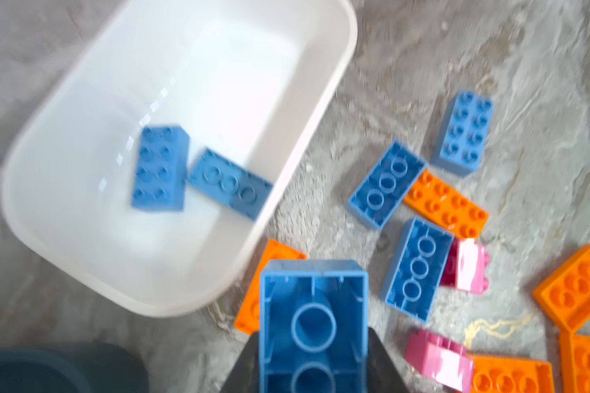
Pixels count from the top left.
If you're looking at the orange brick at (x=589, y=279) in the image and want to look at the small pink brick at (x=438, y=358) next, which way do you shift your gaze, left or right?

Left

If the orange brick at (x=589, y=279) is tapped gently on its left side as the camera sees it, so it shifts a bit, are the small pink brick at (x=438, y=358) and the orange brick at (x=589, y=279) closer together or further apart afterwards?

Further apart

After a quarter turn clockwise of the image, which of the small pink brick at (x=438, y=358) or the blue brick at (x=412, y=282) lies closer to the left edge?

The small pink brick

